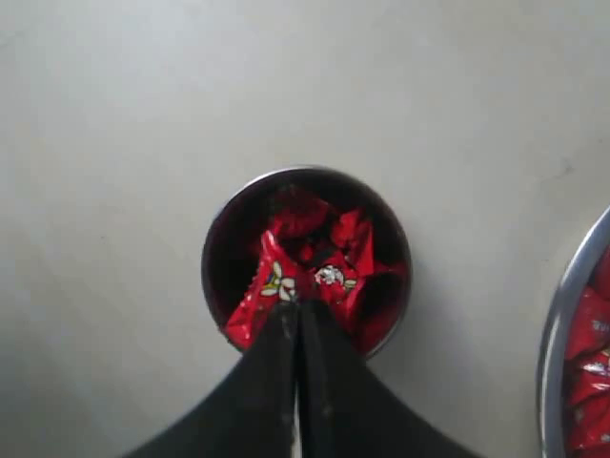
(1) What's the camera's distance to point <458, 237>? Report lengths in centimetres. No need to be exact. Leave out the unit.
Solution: 22
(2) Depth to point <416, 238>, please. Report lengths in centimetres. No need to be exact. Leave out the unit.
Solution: 22
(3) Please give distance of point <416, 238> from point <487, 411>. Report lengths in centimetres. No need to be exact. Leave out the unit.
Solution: 9
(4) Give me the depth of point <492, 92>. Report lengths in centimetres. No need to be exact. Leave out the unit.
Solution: 22
